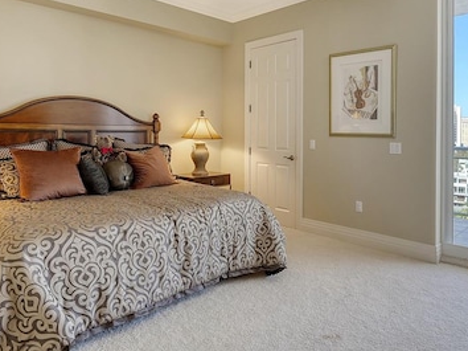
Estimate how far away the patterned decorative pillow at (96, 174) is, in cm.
318.4
